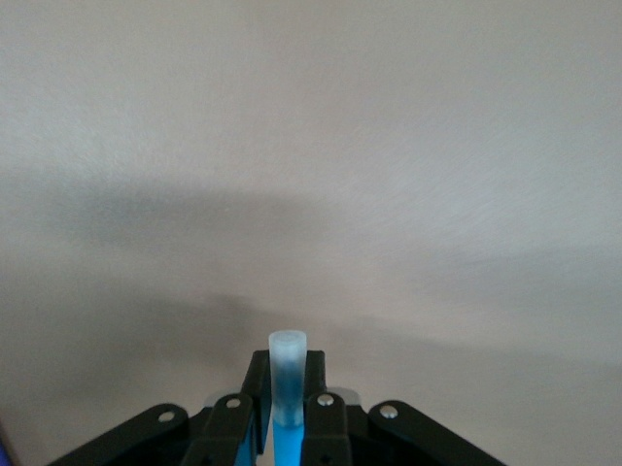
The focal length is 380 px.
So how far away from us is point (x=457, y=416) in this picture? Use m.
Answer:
roughly 0.228 m
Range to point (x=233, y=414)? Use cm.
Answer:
roughly 11.1 cm
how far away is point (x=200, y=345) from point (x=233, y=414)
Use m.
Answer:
roughly 0.121 m
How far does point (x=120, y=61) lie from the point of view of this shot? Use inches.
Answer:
roughly 8.3 in
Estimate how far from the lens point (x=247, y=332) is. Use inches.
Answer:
roughly 8.8 in
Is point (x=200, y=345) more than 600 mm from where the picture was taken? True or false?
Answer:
false
